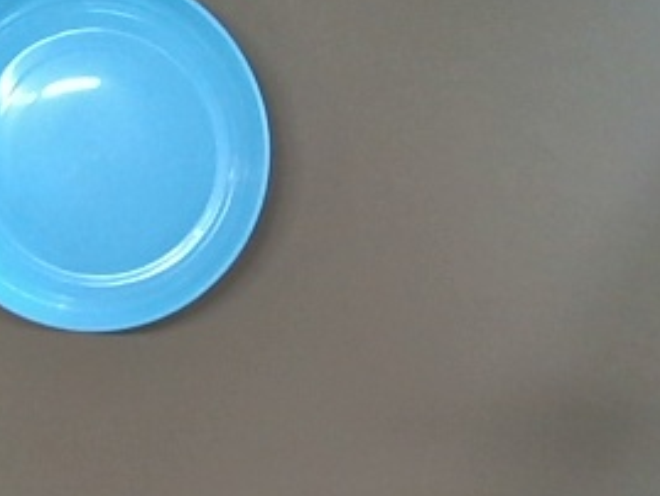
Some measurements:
range the blue plate at column 92, row 146 to point column 509, row 104	24 cm
the blue plate at column 92, row 146 depth estimate	54 cm
distance from camera to point column 582, row 435	58 cm
point column 621, row 394 depth value	58 cm
point column 607, row 8 depth value	56 cm
depth of point column 209, row 131	54 cm
point column 639, row 116 distance to camera	57 cm
